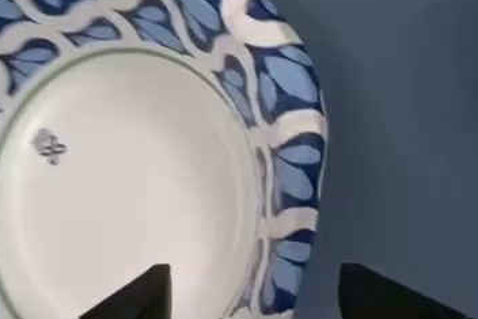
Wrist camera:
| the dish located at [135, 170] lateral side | Left |
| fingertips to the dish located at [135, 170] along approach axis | 8.0 centimetres |
